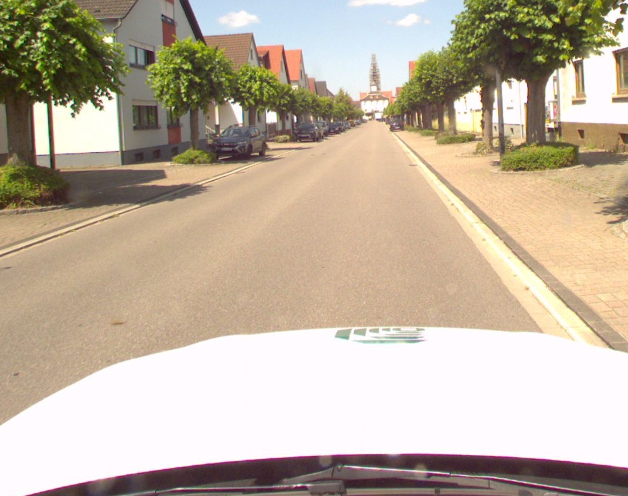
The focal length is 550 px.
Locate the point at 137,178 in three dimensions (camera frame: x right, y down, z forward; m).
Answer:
(-5.45, -2.22, 17.92)

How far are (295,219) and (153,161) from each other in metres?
17.8

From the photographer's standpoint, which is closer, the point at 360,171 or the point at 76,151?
the point at 360,171

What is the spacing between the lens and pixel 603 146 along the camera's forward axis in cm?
1644

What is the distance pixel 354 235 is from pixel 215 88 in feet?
55.8

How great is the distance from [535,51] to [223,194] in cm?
797

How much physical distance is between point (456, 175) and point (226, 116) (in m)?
33.5

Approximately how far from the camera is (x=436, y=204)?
976cm

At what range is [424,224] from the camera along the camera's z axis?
7962 millimetres

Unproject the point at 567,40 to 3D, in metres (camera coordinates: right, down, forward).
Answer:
(5.56, -4.38, 10.99)

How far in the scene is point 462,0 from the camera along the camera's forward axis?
11689mm

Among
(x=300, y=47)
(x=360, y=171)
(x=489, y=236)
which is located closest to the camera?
(x=489, y=236)

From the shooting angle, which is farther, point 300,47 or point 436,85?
point 300,47

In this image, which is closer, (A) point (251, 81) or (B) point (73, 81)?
(B) point (73, 81)

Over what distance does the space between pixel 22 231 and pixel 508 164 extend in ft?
33.8

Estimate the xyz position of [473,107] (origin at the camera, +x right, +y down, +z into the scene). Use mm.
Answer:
(12732, -10804, 41850)

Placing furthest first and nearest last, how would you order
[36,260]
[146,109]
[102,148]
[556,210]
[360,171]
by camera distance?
[146,109] > [102,148] > [360,171] > [556,210] > [36,260]

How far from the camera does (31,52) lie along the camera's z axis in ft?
35.8

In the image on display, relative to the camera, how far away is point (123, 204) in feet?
40.9

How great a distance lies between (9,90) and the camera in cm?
1189

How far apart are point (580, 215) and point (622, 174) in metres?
4.25

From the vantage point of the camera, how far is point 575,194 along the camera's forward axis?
9060 millimetres

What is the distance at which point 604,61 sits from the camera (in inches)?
618
